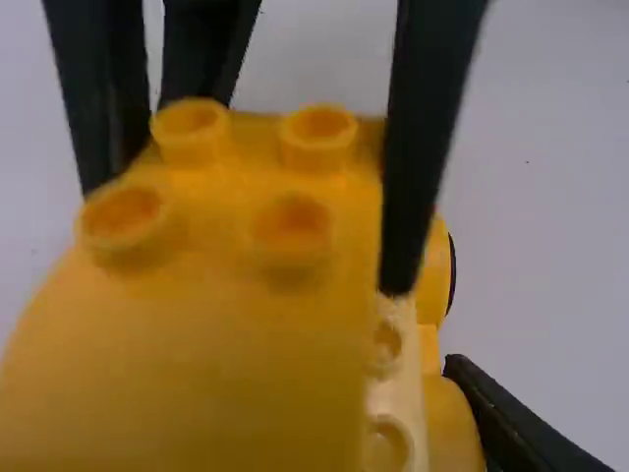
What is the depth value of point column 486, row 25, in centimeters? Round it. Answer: Approximately 22 centimeters.
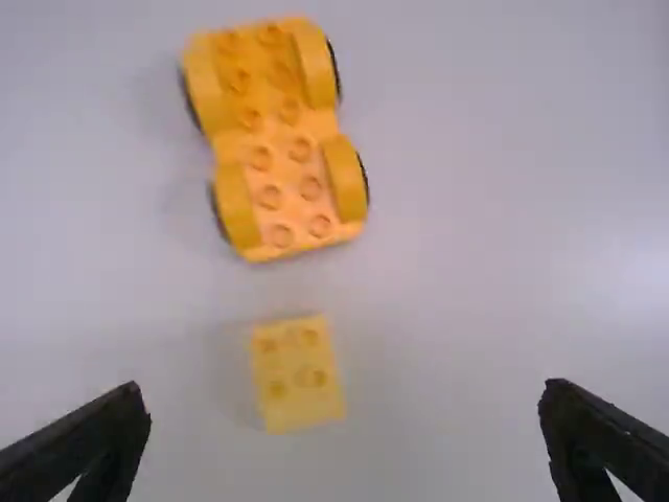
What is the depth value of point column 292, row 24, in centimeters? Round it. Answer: Approximately 16 centimeters.
